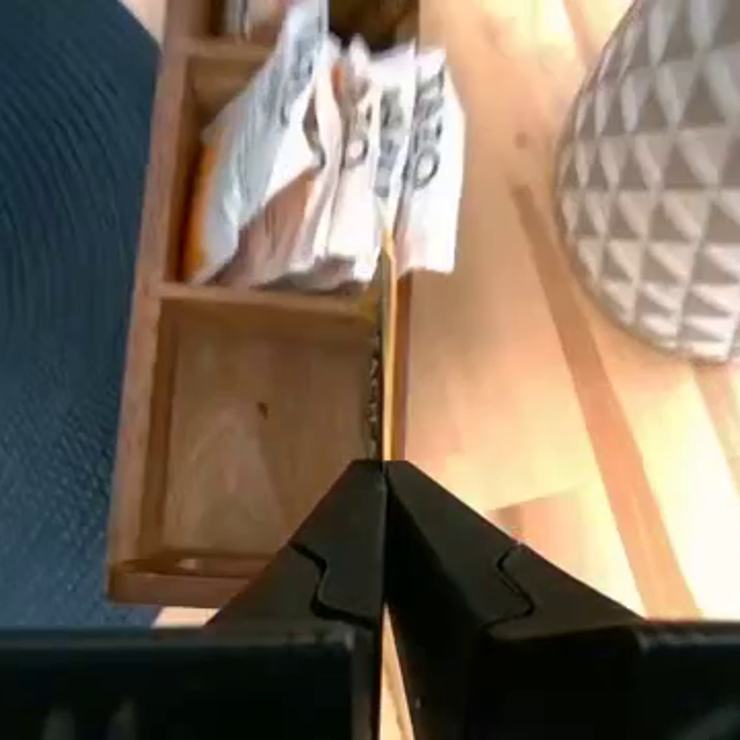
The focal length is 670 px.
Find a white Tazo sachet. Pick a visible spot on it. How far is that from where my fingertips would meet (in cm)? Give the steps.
Where the fingertips would meet: pixel (388, 486), depth ≈ 10.9 cm
White Tazo sachet: pixel (434, 171), depth ≈ 16.7 cm
Ahead = object depth − fingertip depth = 16.7 − 10.9 = 5.8 cm
Right of the fingertips ≈ 1.7 cm
Down from the fingertips ≈ -6.9 cm
Total distance = √(ahead² + right² + down²) = √(5.8² + 1.7² + (-6.9)²) = 9.2 cm
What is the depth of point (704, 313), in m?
0.194
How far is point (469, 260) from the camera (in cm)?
24.4
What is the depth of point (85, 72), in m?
0.251
